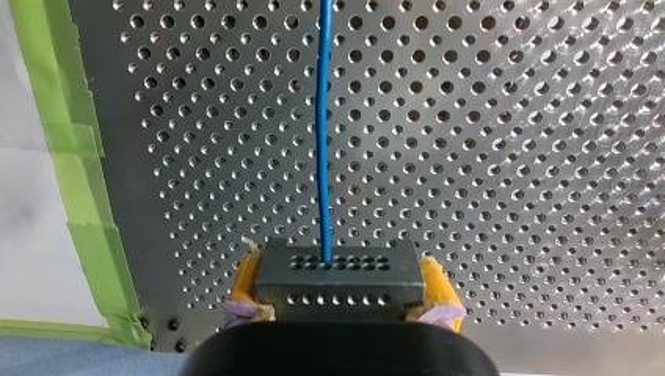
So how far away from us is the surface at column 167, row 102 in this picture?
33.2 cm
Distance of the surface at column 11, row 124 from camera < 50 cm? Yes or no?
yes
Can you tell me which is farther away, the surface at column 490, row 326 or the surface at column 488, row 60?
the surface at column 490, row 326
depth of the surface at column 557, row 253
37.3 cm
